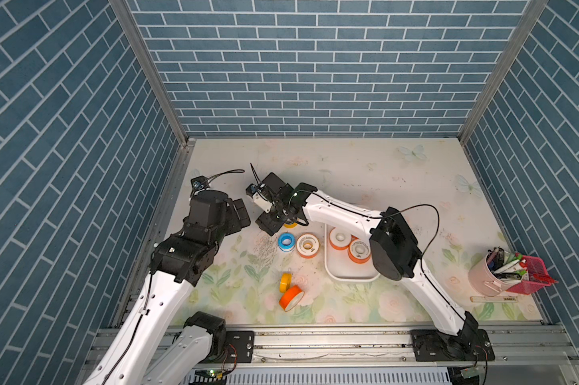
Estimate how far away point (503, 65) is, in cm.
99.3
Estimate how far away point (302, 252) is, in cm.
88.2
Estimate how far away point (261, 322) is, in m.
0.797
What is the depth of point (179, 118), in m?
1.189
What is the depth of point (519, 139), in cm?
94.5
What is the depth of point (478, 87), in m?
1.085
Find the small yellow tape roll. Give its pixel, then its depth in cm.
(285, 281), 81.5 cm
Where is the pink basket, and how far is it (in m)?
(537, 275), 0.800 m
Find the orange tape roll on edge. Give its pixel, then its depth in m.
(292, 297), 0.770 m
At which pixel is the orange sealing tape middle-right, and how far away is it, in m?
(307, 245), 0.926 m
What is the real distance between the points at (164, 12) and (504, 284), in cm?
121.5
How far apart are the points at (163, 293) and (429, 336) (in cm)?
66.5
